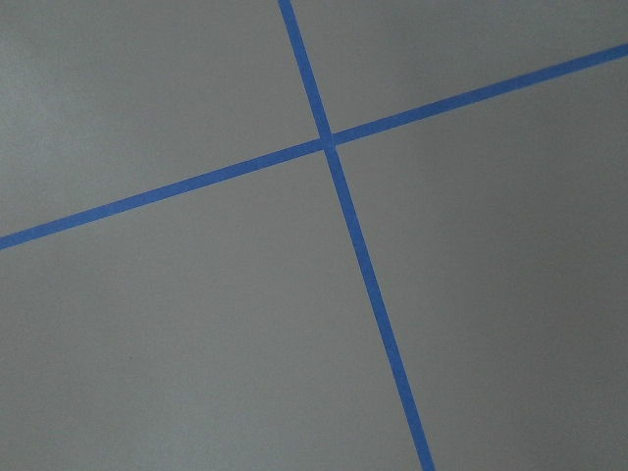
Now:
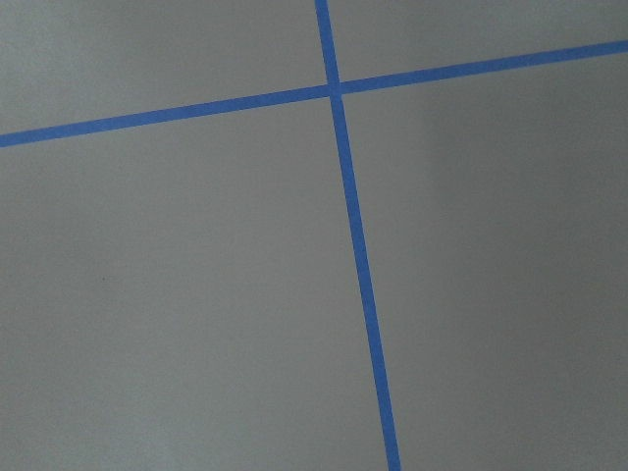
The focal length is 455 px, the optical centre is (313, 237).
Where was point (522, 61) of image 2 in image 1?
[510, 85]
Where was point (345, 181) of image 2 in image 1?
[351, 229]
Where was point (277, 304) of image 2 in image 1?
[301, 359]
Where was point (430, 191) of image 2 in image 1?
[436, 228]
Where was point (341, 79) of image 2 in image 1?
[333, 131]
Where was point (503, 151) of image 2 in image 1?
[504, 177]
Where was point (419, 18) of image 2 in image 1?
[401, 59]
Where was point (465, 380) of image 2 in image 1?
[498, 410]
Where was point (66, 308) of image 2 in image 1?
[100, 390]
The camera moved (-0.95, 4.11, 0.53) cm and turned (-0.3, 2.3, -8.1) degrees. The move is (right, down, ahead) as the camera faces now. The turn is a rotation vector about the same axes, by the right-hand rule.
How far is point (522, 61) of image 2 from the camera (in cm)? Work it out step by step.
Match in image 1: (510, 85)
Lens distortion: small
Without the rotation = (510, 85) rotated by (0.3, -2.3, 8.1) degrees = (508, 113)
Shift in y = 113 − 61 = 52 px
Pixels from centre = 113 − 237 = -124 px
Depth = (focal length × move down − pixels from centre × move ahead) / shift = (455 × 4.11 − (-124) × 0.53) / 52 = (1870.05 − (-65.72)) / 52 = 1935.77 / 52 = 37.2 cm
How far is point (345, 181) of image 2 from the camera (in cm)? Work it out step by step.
Match in image 1: (351, 229)
Lens distortion: small
Without the rotation = (351, 229) rotated by (0.3, -2.3, 8.1) degrees = (334, 231)
Shift in y = 231 − 181 = 50 px
Pixels from centre = 231 − 237 = -6 px
Depth = (focal length × move down − pixels from centre × move ahead) / shift = (455 × 4.11 − (-6) × 0.53) / 50 = (1870.05 − (-3.18)) / 50 = 1873.23 / 50 = 37.5 cm
